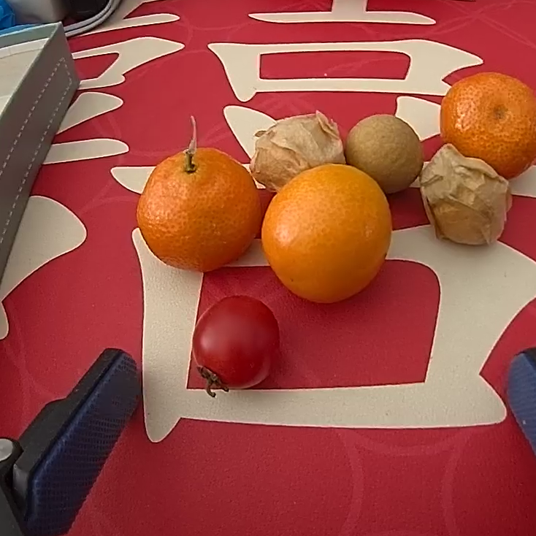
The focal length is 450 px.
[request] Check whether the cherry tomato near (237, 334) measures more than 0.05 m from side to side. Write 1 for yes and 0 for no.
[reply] 0
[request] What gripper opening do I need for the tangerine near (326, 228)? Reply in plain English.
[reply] 0.035 m, roughly.
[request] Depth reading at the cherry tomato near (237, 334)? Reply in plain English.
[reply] I'd say 0.103 m.
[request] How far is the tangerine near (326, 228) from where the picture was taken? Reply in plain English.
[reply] Roughly 0.107 m from the viewpoint.
